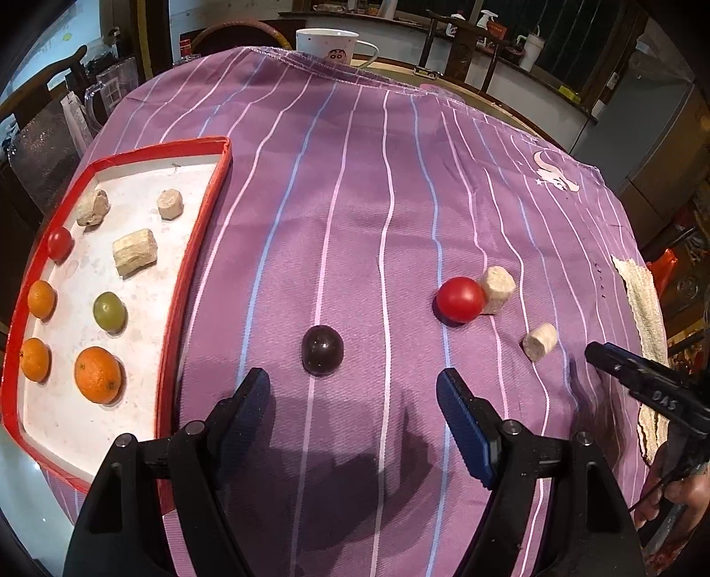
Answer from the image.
Query: In image coordinates, is the dark grape at 322,350 located right or left of the red tray at 195,248?
Result: Right
Query: Would the gripper, opening to 4 cm, be too small for the dark grape at 322,350?
Result: Nope
Query: If the red tray at 195,248 were slid to the dark grape at 322,350, which way would it move in the image, down or up?
Result: Down
